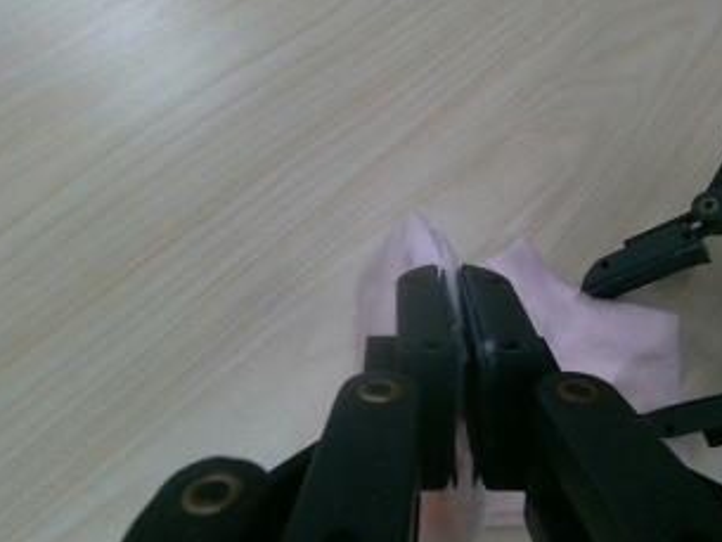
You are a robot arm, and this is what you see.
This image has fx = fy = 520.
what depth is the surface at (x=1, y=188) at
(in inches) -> Roughly 8 inches.
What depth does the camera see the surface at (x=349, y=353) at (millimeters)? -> Estimated at 186 millimeters.
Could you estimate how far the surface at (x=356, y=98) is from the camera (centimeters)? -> About 23 centimeters from the camera.
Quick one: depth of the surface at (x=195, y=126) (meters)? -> It's roughly 0.22 meters from the lens.
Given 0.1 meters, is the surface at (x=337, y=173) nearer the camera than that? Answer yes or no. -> No.
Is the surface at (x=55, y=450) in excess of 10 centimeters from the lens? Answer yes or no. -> Yes.
